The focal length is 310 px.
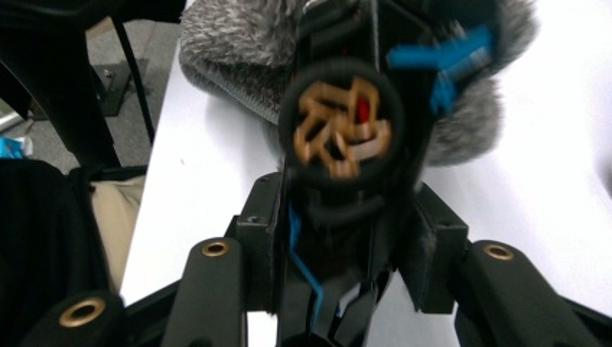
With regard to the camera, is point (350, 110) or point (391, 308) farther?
point (391, 308)

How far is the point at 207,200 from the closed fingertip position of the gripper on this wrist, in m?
0.108

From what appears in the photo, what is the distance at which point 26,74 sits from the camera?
34.0 centimetres

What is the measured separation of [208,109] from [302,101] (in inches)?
7.39

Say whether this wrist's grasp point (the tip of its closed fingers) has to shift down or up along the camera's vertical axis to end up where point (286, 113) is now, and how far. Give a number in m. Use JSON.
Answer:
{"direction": "up", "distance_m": 0.020}

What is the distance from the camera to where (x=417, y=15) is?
0.214 ft

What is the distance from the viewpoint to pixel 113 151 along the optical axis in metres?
0.472

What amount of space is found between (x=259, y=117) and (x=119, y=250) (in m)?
0.177

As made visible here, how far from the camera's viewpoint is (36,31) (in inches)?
11.82

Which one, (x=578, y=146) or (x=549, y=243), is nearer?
(x=549, y=243)

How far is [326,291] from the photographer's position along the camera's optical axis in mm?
80

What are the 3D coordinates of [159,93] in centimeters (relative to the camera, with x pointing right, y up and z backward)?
(-57.8, 31.6, -123.6)

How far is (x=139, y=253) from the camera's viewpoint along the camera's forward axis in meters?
0.175

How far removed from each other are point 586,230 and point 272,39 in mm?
206

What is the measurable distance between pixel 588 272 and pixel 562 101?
14.1cm

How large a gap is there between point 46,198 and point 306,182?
12.24 inches

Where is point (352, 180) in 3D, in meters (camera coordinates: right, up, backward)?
(0.010, -0.001, -0.069)

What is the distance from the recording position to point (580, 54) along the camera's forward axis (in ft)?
0.911

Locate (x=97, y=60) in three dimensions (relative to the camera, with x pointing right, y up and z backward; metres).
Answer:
(-0.892, 0.485, -1.333)

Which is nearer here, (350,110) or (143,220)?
(350,110)

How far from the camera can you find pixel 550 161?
0.691 feet

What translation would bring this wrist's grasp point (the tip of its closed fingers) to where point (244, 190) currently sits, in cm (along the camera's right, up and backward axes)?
(-4.7, -0.4, -8.6)

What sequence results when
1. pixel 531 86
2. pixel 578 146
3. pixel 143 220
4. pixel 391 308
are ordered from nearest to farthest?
pixel 391 308 → pixel 143 220 → pixel 578 146 → pixel 531 86

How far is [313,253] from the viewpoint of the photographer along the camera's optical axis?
0.078 metres

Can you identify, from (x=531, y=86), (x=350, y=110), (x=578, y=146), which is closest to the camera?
(x=350, y=110)

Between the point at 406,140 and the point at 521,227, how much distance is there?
16.1cm

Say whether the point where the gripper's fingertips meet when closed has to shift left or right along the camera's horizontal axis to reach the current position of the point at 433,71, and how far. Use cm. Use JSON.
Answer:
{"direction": "right", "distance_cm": 1.8}
